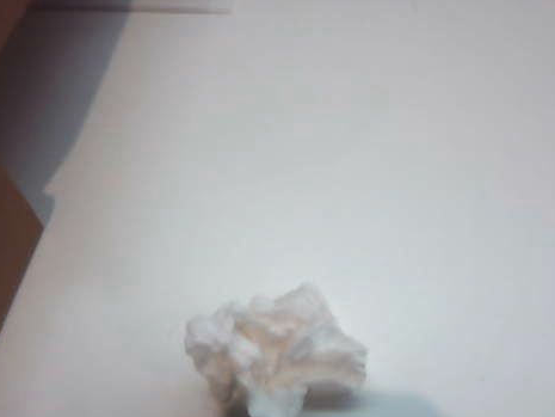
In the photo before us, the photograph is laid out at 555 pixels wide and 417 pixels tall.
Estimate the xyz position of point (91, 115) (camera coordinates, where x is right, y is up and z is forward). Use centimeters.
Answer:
(-9.4, 4.7, 28.4)

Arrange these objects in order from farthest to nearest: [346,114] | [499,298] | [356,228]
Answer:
[346,114]
[356,228]
[499,298]

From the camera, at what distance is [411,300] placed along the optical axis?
0.203 metres

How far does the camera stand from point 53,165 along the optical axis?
0.267 meters

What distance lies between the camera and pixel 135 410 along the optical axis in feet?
0.629

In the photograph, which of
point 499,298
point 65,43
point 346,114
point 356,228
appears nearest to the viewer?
point 499,298

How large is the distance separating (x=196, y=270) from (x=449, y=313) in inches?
3.98

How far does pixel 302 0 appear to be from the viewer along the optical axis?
12.58 inches

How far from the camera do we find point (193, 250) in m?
0.228

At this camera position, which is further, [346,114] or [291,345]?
[346,114]

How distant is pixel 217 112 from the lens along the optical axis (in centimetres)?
27.4

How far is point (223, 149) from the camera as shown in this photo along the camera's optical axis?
260 millimetres

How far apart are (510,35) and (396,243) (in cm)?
14.1

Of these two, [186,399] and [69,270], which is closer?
[186,399]

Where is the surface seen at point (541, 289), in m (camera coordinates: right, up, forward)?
(0.099, -0.030, 0.199)

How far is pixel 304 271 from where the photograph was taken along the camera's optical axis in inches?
8.50

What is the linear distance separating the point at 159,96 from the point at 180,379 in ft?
0.498

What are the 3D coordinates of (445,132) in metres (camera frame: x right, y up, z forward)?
(0.078, 0.035, 0.250)

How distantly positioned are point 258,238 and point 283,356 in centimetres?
6.5

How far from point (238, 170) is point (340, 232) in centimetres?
5.9

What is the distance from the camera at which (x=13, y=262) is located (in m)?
0.218

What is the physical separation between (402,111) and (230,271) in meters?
0.114

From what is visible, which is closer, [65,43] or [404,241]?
[404,241]
